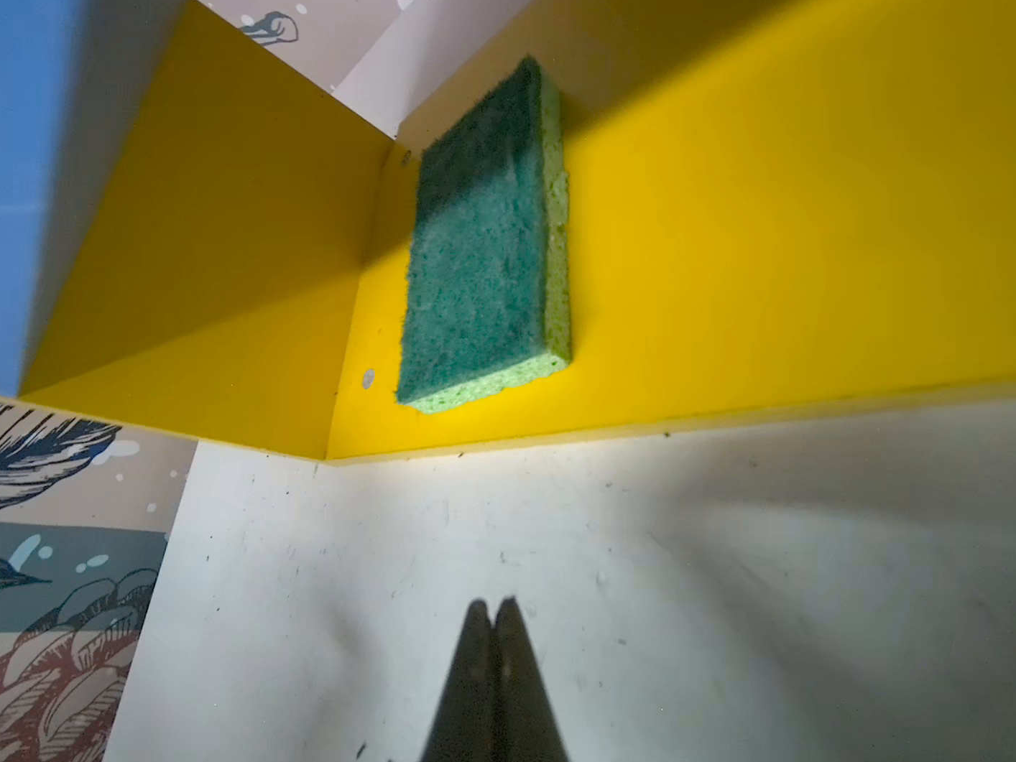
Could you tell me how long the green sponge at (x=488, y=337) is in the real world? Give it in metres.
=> 0.112 metres
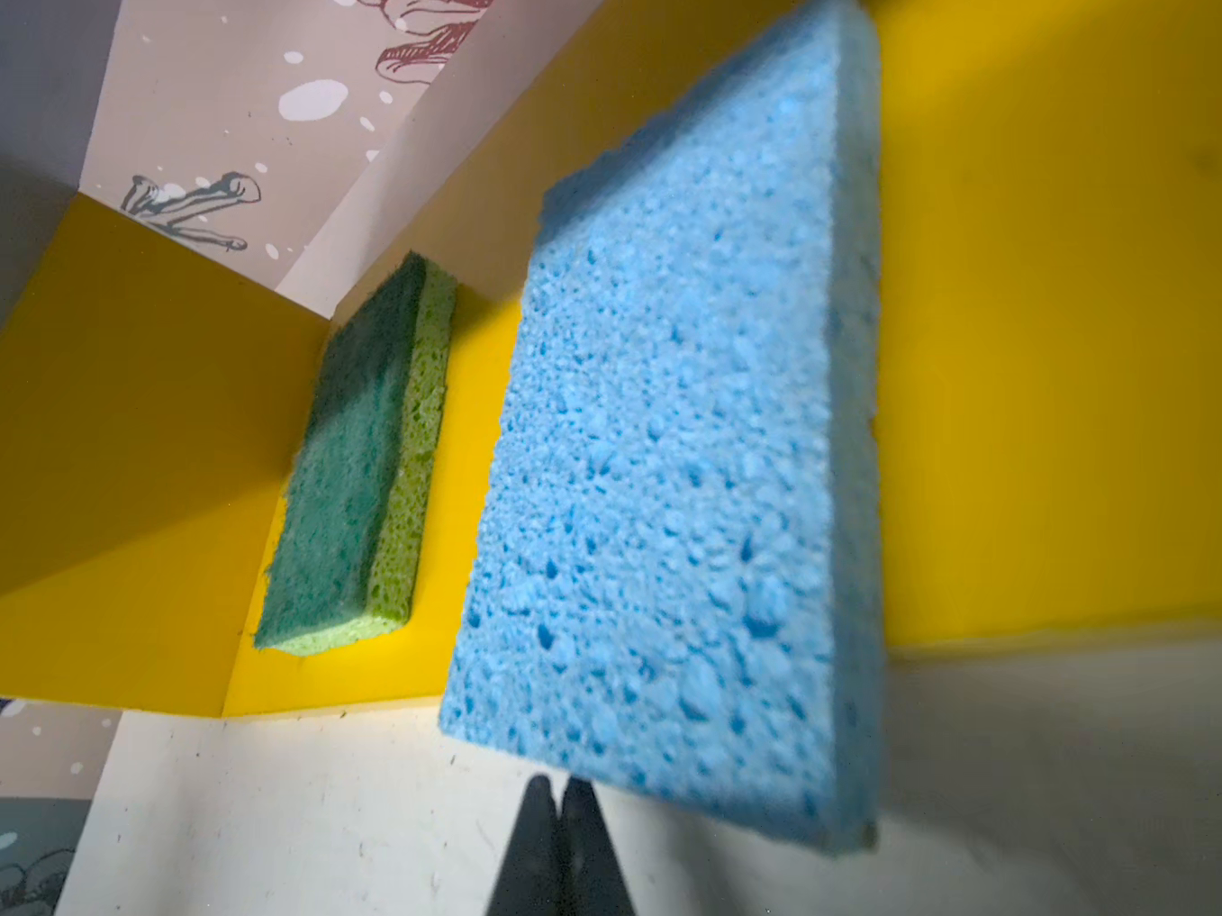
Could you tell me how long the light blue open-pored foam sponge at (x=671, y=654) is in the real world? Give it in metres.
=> 0.119 metres
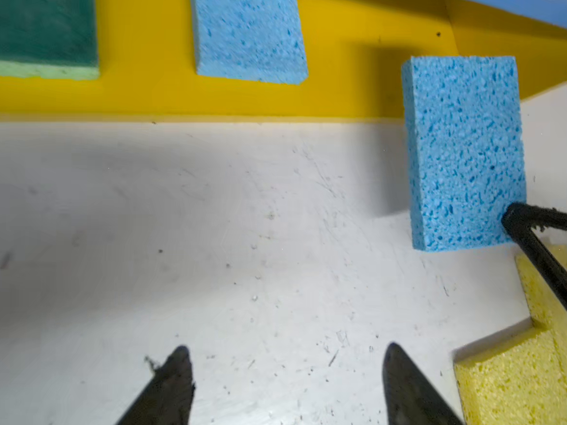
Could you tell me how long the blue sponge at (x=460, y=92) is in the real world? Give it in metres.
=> 0.119 metres
